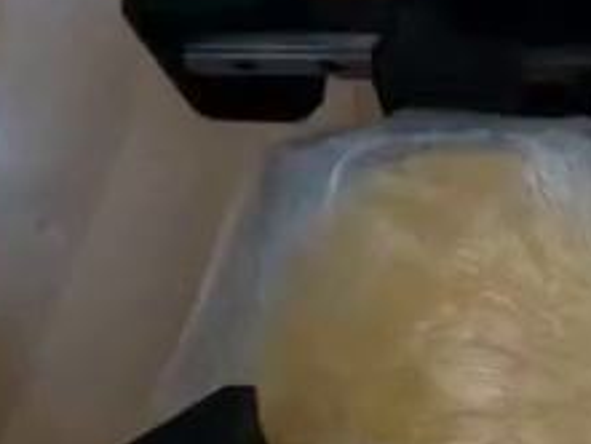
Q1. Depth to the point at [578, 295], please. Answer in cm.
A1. ~10.4 centimetres

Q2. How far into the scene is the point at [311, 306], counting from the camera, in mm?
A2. ~108 millimetres

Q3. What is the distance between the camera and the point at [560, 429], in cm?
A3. ~9.5 centimetres

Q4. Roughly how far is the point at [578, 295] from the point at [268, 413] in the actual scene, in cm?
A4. ~4.0 centimetres

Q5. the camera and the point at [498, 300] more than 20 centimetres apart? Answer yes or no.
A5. no

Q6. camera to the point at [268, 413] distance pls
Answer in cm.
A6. ~10.3 centimetres

